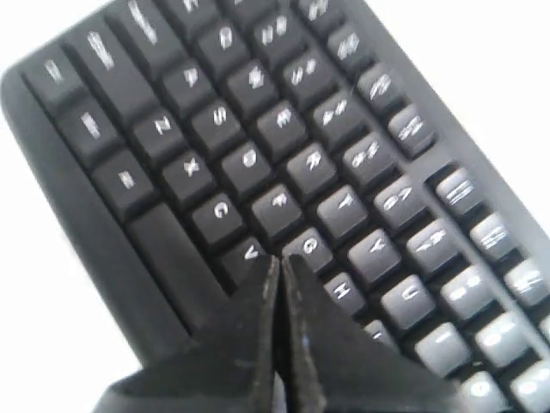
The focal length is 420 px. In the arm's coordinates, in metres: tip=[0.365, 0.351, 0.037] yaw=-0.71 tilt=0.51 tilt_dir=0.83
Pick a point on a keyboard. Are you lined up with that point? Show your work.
Keyboard: at (199, 137)
Where the gripper would land: (276, 297)
Gap right in the picture ~ -0.028 m
Gap up in the picture ~ 0.056 m
Picture right, in the arm's axes = (cos(yaw), sin(yaw)) = (cos(-0.71), sin(-0.71)) = (0.758, -0.652)
Picture up, in the arm's axes = (-sin(yaw), cos(yaw)) = (0.652, 0.758)
Move = gap right * picture right + gap up * picture up = -0.028 * (0.758, -0.652) + 0.056 * (0.652, 0.758) = (0.015, 0.061) m
Goal = tip + move = (0.365, 0.351) + (0.015, 0.061) = (0.380, 0.412) m
Length of the move = sqrt(0.015**2 + 0.061**2) = 0.063 m
Lined up (within 0.02 m)? 0.063 >= 0.02, so no
